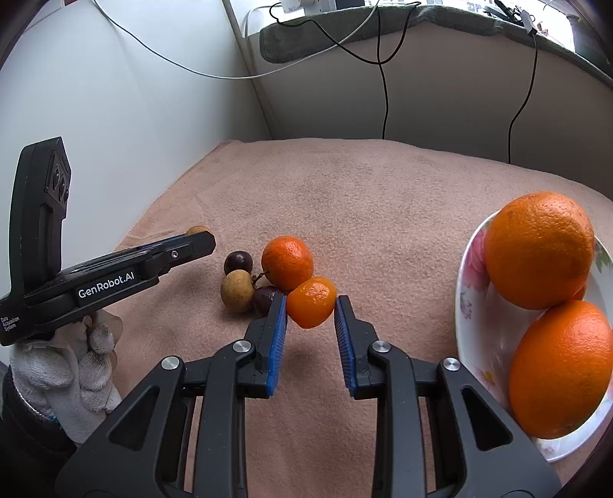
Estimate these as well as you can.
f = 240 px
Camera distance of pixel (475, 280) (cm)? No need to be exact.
The depth of pixel (475, 280) is 11 centimeters.
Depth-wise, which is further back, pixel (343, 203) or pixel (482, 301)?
Out of pixel (343, 203) and pixel (482, 301), the one further from the camera is pixel (343, 203).
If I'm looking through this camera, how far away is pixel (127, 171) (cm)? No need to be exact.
From where the picture was taken, pixel (127, 171) is about 24 centimeters away.
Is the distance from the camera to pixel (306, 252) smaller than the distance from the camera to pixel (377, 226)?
yes
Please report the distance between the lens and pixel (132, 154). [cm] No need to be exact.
Relative to the camera, pixel (132, 154) sits at a depth of 24 centimeters.
